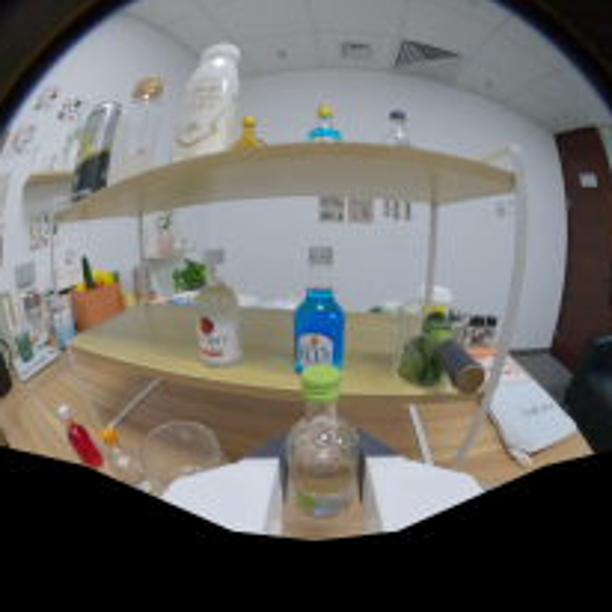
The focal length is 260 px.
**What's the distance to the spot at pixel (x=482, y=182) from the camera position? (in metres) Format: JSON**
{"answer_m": 0.14}

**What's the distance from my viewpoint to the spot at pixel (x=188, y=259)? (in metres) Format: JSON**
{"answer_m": 1.41}

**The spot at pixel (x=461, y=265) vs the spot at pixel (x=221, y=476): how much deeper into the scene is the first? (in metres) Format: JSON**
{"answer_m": 1.74}

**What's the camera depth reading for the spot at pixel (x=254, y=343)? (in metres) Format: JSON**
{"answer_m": 0.27}

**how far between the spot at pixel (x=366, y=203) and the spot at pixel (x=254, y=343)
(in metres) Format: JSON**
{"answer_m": 1.81}

